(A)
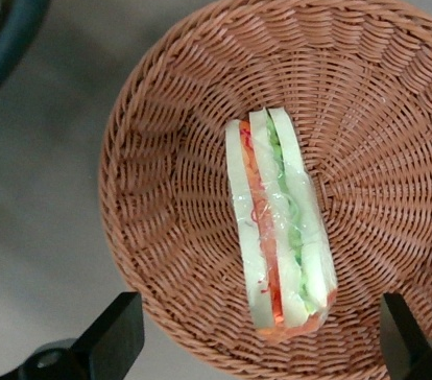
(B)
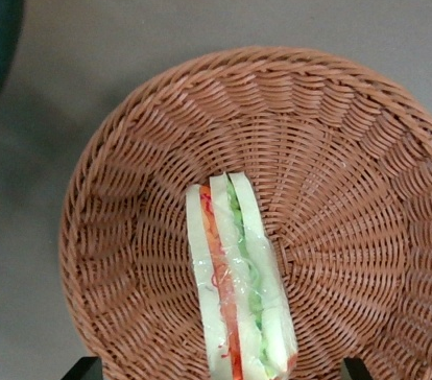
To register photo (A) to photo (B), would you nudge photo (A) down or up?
Down.

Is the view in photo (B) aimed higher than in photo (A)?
Yes.

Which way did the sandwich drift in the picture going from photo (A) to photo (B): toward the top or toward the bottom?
Toward the bottom.

